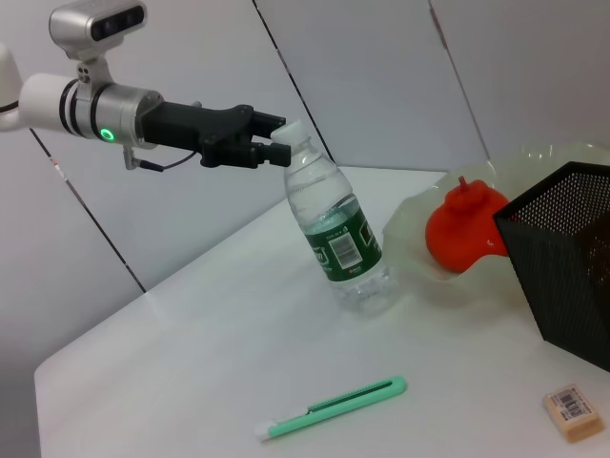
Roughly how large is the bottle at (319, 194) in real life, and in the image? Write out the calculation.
True size ≈ 19.5 cm
Edges: (285, 126), (377, 310)
Apparent size = √((377 - 285)² + (310 - 126)²) = 206 px
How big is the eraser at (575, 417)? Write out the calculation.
True size ≈ 3.2 cm
Edges: (557, 390), (588, 436)
Apparent size = √((588 - 557)² + (436 - 390)²) = 55 px
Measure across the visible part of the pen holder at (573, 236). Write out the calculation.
True size ≈ 11.9 cm
Edges: (552, 174), (552, 343)
Apparent size = 343 - 174 = 169 px
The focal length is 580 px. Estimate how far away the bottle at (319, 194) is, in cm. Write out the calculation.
Distance = focal length · true size / apparent size = 580 · 19.5 / 206 = 54.9 cm
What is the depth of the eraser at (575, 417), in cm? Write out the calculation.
Distance = focal length · true size / apparent size = 580 · 3.2 / 55 = 33.7 cm
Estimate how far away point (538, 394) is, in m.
0.385
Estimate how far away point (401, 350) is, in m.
0.492
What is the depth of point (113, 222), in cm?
92.4
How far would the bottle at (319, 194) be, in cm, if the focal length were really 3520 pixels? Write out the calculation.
Distance = focal length · true size / apparent size = 3520 · 19.5 / 206 = 333.2 cm
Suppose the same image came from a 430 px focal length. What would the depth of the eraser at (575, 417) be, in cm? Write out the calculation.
Distance = focal length · true size / apparent size = 430 · 3.2 / 55 = 25.0 cm
